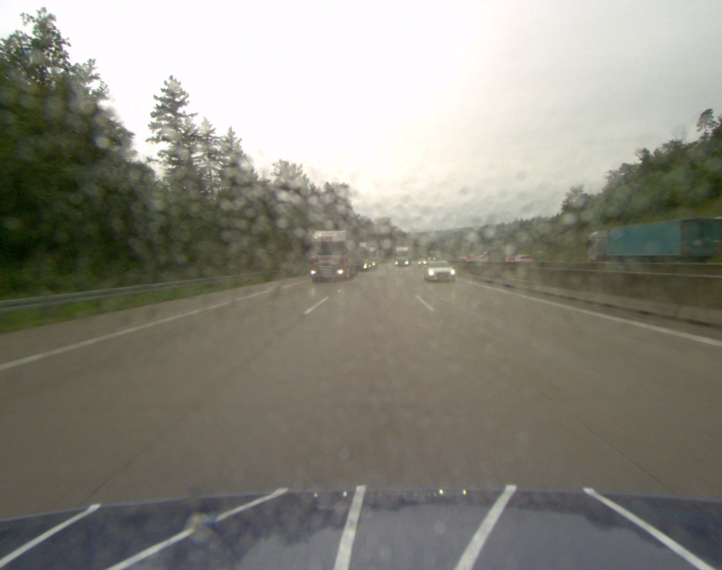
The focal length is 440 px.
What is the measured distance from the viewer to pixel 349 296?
19.8 metres

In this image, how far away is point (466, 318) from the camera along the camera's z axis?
39.4ft

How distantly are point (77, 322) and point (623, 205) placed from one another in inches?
3279

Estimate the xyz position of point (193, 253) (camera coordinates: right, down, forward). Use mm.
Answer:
(-12307, -2333, 32361)

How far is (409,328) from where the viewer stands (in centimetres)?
1072

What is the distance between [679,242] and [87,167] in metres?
34.7

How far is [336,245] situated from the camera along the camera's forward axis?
1334 inches

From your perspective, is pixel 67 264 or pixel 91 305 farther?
pixel 67 264

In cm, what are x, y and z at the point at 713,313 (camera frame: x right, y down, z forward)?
(714, 56, 903)

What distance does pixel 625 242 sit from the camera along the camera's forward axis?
35.0 metres

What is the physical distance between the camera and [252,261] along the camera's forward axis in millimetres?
47148

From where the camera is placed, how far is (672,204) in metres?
59.8

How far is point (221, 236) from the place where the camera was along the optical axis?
46.7 meters

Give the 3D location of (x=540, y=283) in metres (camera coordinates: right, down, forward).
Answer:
(7.57, -0.11, 18.85)

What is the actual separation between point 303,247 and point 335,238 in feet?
132

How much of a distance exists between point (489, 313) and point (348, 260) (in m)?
22.4

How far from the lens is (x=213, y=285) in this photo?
26053mm

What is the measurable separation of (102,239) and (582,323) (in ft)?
80.4

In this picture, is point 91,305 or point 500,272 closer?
point 91,305

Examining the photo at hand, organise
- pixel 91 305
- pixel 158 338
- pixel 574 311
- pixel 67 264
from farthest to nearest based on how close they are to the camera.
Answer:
pixel 67 264, pixel 91 305, pixel 574 311, pixel 158 338

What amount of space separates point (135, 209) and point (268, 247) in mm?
31092

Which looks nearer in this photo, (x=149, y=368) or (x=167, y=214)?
(x=149, y=368)

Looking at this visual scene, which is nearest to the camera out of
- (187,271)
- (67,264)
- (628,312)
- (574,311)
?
(628,312)
